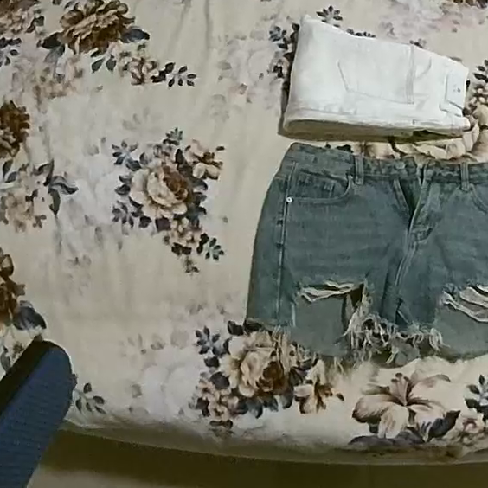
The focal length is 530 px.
Does the folded white garment at (x=375, y=87) have to move left or right to be centred horizontally in the picture? Left
In the image, should the distressed blue denim shorts at (x=383, y=243) move up or down to reach the folded white garment at (x=375, y=87)? Up
